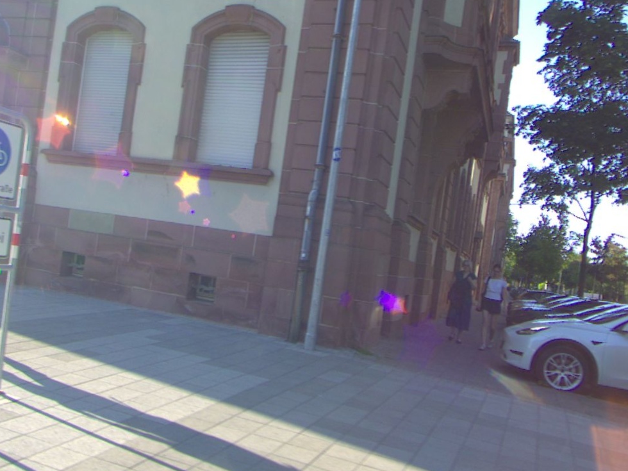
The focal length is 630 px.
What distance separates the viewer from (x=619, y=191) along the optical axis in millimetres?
25429

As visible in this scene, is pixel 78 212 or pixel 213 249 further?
pixel 78 212

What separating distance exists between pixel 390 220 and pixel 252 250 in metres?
2.28

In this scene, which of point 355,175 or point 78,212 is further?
point 78,212

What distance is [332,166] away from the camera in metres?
9.53

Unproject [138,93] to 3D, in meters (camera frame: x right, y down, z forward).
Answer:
(-3.04, -2.37, 10.79)

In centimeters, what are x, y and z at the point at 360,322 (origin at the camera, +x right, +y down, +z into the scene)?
(68, 125, 945)

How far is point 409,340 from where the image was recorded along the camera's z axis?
12392 millimetres

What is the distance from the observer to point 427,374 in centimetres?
867

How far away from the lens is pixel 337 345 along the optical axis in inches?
363

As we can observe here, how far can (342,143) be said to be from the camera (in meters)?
8.91

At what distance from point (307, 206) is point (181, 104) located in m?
2.91

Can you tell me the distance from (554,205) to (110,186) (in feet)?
72.2

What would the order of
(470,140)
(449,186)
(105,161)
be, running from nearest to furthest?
1. (105,161)
2. (470,140)
3. (449,186)

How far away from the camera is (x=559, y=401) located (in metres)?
8.62

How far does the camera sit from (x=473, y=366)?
33.9 ft

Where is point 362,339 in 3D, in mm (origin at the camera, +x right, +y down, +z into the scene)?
(707, 1490, 9431)

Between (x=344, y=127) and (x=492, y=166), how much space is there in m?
26.1

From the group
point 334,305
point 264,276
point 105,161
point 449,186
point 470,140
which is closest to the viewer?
point 334,305

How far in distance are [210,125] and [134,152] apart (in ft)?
4.59

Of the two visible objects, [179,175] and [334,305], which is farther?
[179,175]

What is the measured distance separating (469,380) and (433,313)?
34.6ft

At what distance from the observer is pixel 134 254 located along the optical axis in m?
10.6
